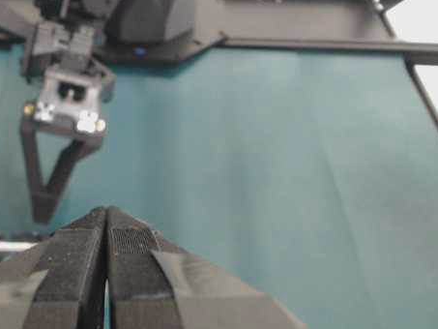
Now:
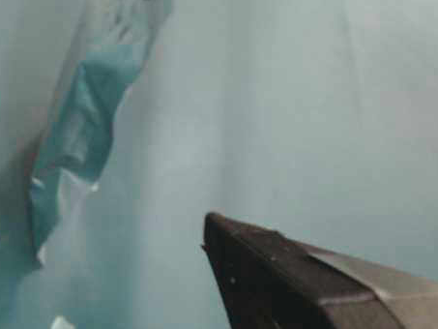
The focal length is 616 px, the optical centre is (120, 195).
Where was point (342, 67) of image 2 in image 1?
[330, 204]
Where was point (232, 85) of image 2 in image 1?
[239, 244]
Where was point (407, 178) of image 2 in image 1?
[402, 288]
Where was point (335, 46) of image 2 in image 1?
[321, 188]
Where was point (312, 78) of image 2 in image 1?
[305, 221]
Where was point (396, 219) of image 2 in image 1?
[398, 327]
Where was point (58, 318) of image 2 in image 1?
out of view
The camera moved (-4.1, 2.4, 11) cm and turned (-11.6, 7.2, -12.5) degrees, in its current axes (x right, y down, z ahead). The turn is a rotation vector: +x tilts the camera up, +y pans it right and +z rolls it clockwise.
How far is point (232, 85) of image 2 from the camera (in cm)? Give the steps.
Same point in image 1: (239, 244)
Lens distortion: small
Corrected for the turn = (239, 244) rotated by (11.6, -7.2, 12.5) degrees = (161, 136)
Disparity in x = 161 − 232 = -71 px
Pixels from centre = 161 − 120 = 41 px
Depth = (focal length × move right − pixels from centre × move ahead) / disparity = (616 × (-4.1) − 41 × 11) / (-71) = (-2525.6 − 451) / (-71) = -2976.6 / (-71) = 41.9 cm
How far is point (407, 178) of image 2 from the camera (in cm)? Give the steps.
Same point in image 1: (402, 288)
Lens distortion: small
Corrected for the turn = (402, 288) rotated by (11.6, -7.2, 12.5) degrees = (298, 209)
Disparity in x = 298 − 407 = -109 px
Pixels from centre = 298 − 120 = 178 px
Depth = (focal length × move right − pixels from centre × move ahead) / disparity = (616 × (-4.1) − 178 × 11) / (-109) = (-2525.6 − 1958) / (-109) = -4483.6 / (-109) = 41.1 cm
